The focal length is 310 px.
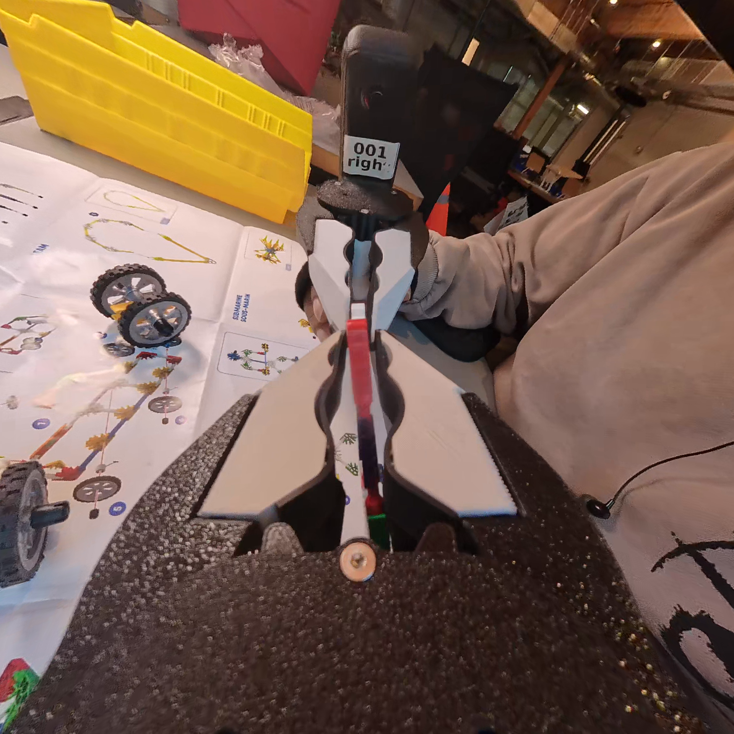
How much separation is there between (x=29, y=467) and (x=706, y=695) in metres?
0.390

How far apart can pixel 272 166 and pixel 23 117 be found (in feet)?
0.874

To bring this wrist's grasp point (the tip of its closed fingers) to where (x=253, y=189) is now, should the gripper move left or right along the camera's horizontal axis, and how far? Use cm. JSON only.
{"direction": "left", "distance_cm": 14.4}

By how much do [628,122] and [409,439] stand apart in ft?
23.507

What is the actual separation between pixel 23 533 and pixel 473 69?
142.6cm

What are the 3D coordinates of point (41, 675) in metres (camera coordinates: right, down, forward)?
(-0.122, 0.116, 0.116)

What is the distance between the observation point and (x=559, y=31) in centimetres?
455.4

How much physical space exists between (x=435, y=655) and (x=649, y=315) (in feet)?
1.056

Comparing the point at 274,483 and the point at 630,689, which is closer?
the point at 630,689

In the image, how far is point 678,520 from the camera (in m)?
0.205

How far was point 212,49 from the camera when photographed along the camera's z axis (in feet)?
1.534

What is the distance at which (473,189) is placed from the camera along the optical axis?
10.213 ft

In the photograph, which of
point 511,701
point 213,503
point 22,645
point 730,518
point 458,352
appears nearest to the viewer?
point 511,701

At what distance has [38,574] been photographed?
0.427ft

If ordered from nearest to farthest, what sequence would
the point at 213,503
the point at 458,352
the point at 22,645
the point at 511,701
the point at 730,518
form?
the point at 511,701 → the point at 213,503 → the point at 22,645 → the point at 730,518 → the point at 458,352

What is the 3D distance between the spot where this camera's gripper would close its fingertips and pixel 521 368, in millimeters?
259

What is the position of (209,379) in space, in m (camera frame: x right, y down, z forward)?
(-0.115, 0.009, 0.225)

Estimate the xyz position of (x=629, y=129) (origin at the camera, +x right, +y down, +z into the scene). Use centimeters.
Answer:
(398.1, -359.8, 467.1)

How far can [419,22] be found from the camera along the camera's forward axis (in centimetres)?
441.4

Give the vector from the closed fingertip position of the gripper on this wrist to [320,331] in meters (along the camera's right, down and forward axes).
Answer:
(-0.039, -0.016, 0.106)

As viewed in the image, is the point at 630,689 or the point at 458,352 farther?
the point at 458,352

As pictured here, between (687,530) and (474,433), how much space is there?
232mm

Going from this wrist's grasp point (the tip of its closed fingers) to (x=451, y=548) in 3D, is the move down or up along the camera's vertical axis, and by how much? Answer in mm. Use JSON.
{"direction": "down", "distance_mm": 48}

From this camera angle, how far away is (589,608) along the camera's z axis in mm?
50

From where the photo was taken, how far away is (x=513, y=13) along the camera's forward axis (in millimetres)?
4432

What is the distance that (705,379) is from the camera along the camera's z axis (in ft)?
0.701

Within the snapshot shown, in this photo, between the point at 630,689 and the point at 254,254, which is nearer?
the point at 630,689
